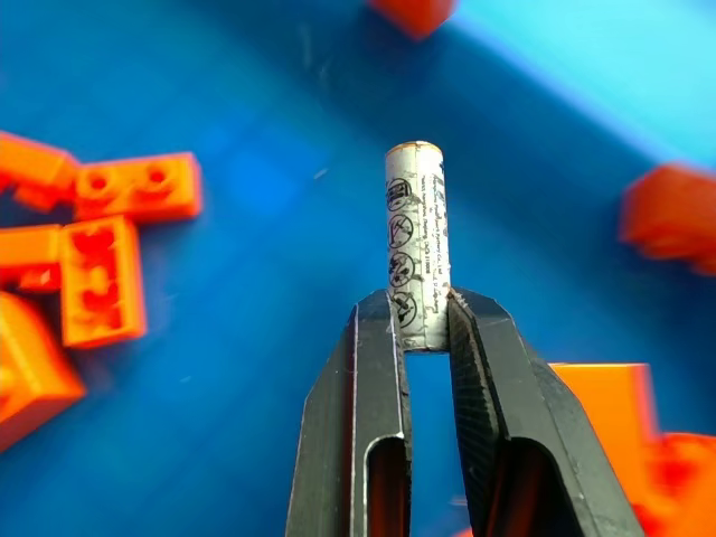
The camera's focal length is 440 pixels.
**Would you mind estimating how wide the small silver battery is? Use centimeters.**
Approximately 1.4 cm.

